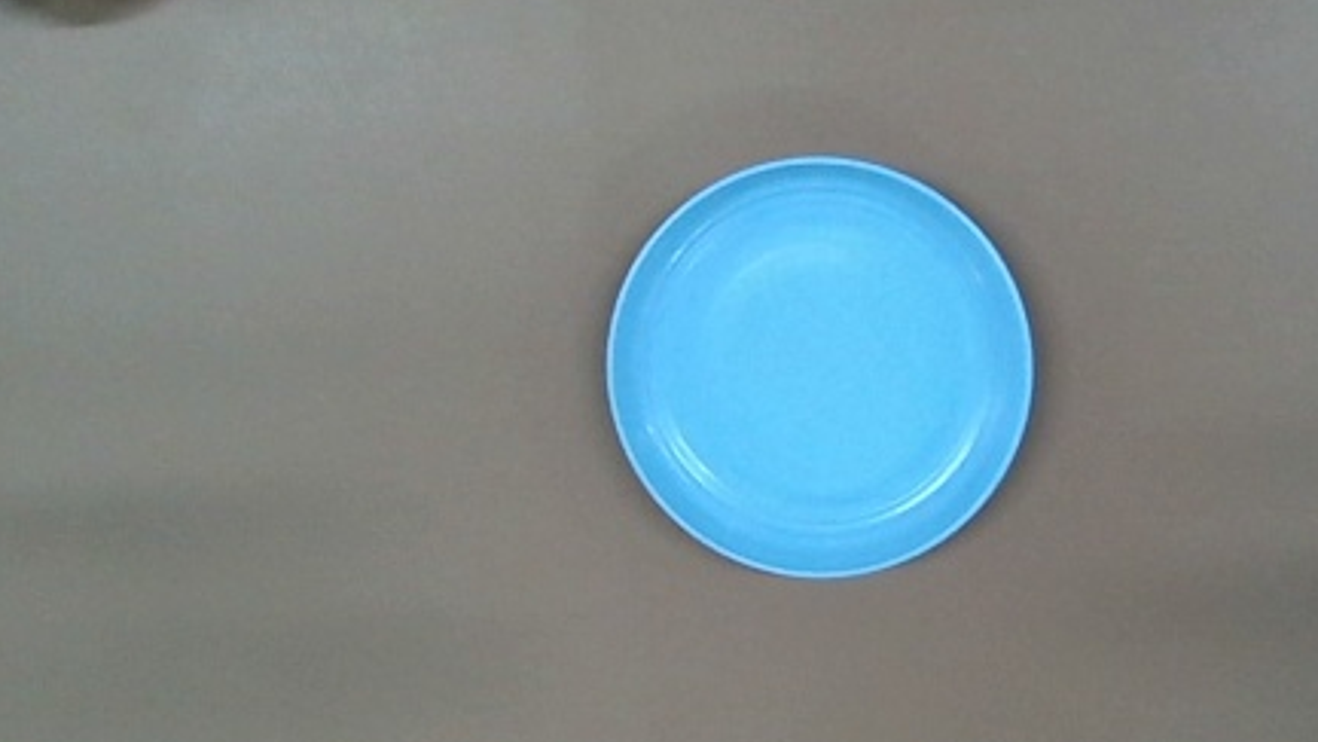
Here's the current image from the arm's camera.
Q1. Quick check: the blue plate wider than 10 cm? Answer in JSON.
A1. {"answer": true}

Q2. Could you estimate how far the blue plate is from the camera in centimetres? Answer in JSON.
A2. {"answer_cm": 57.5}

